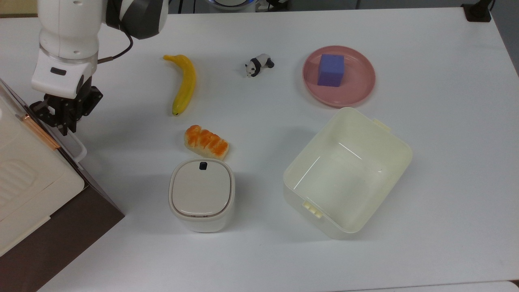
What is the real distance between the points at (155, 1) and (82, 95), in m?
0.21
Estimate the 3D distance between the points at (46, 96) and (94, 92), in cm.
9.0
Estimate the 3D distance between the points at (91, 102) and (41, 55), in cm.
17.1
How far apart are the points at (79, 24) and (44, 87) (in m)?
0.11
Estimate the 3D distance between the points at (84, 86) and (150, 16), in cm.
17.2
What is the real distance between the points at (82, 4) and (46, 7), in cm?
4.9
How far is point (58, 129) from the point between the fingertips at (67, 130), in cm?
2.5
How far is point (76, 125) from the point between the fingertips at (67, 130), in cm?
2.8
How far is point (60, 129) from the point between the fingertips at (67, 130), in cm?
2.8
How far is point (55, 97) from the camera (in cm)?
63.0
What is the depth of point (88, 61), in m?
0.58
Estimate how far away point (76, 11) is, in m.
0.51
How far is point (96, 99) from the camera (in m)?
0.72
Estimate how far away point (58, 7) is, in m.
0.50
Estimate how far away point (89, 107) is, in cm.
72.4
